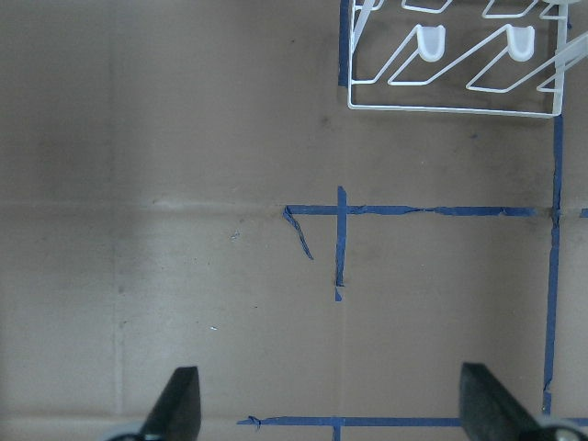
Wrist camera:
Q1. Give me the depth of the spot at pixel (x=255, y=340). Answer in millimetres. No need to be exact.
A1. 478 mm or so.

Q2. Could you tell me how far apart the spot at pixel (x=546, y=226) and the spot at pixel (x=19, y=119) really are? Answer in millimetres. No need to be exact.
A2. About 594 mm.

Q3. The spot at pixel (x=220, y=181) is how far from the spot at pixel (x=457, y=400)? Answer in millimetres. No need to be exact.
A3. Approximately 365 mm.

Q4. What's the distance to the spot at pixel (x=220, y=181) from the camera position? Answer in millimetres. No need to be exact.
A4. That's 469 mm.

Q5. I need to know if the spot at pixel (x=19, y=119) is closer than 200 mm to the camera. (yes/no)
A5. No

Q6. Find the distance between the spot at pixel (x=320, y=273) and the spot at pixel (x=47, y=142). Answer in millimetres. No need to be exact.
A6. Around 332 mm.

